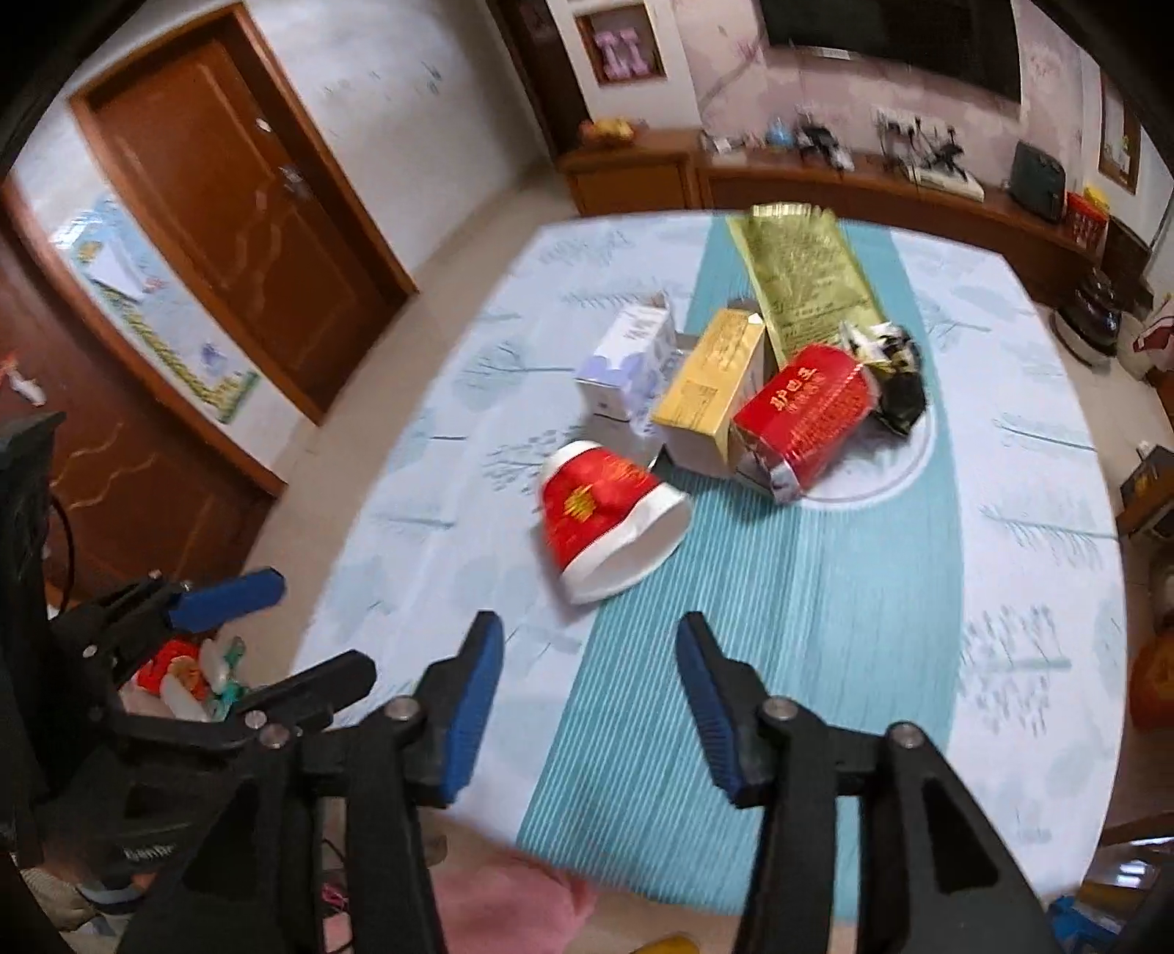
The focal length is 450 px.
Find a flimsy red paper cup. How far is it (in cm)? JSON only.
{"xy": [613, 521], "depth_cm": 24.7}
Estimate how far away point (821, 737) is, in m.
0.07
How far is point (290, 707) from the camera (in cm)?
10.3
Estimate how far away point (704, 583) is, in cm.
26.1
